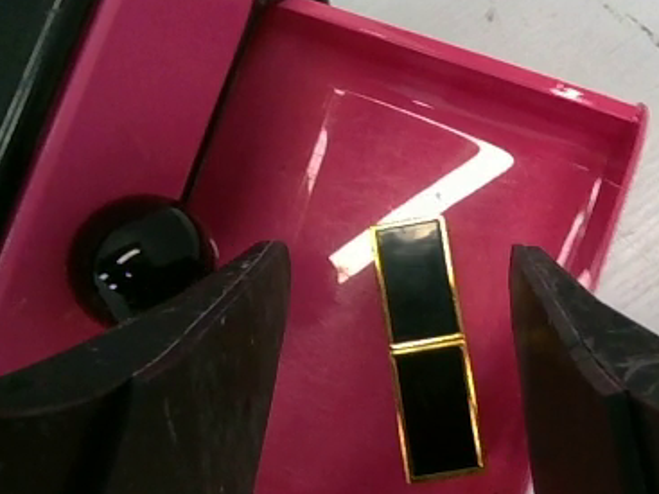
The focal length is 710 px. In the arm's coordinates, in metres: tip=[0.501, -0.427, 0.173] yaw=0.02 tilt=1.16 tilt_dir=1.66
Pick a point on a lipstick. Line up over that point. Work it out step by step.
Lipstick: pixel (426, 344)
Where the gripper would land: (437, 292)
Error right in the picture ≈ -0.003 m
Error up in the picture ≈ -0.015 m
Picture right, in the arm's axes = (cos(yaw), sin(yaw)) = (cos(0.02), sin(0.02)) = (1.000, 0.020)
Picture up, in the arm's axes = (-sin(yaw), cos(yaw)) = (-0.020, 1.000)
Move = error right × picture right + error up × picture up = -0.003 × (1.000, 0.020) + (-0.015) × (-0.020, 1.000) = (-0.003, -0.015) m
New position = tip + move = (0.501, -0.427) + (-0.003, -0.015) = (0.498, -0.442) m
Length of the move = √((-0.003)² + (-0.015)²) = 0.015 m
Already lined up (within 0.02 m)? 0.015 < 0.02, so yes
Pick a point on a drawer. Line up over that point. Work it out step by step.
Drawer: pixel (586, 130)
Where the gripper would land: (437, 292)
Error right in the picture ≈ 0.046 m
Error up in the picture ≈ 0.049 m
Picture right, in the arm's axes = (cos(yaw), sin(yaw)) = (cos(0.02), sin(0.02)) = (1.000, 0.020)
Picture up, in the arm's axes = (-sin(yaw), cos(yaw)) = (-0.020, 1.000)
Move = error right × picture right + error up × picture up = 0.046 × (1.000, 0.020) + 0.049 × (-0.020, 1.000) = (0.045, 0.050) m
New position = tip + move = (0.501, -0.427) + (0.045, 0.050) = (0.546, -0.377) m
Length of the move = √(0.045² + 0.050²) = 0.067 m
Already lined up (within 0.02 m)? 0.067 ≥ 0.02, so no
